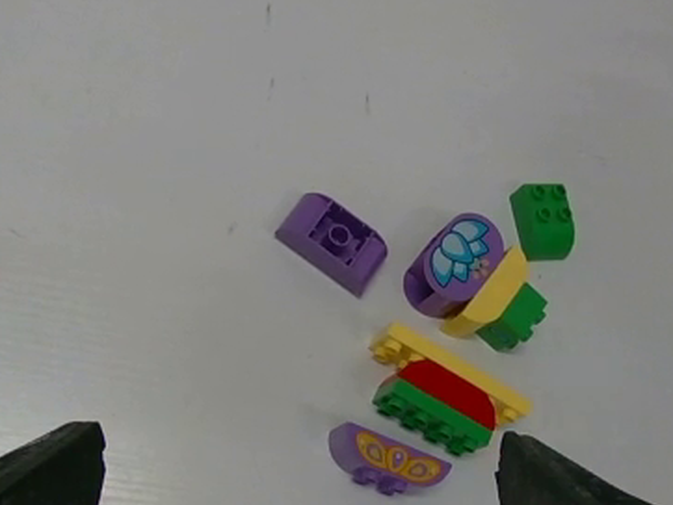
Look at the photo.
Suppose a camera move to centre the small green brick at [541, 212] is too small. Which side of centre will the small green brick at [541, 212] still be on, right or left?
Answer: right
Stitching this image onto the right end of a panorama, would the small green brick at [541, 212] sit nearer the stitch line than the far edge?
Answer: no
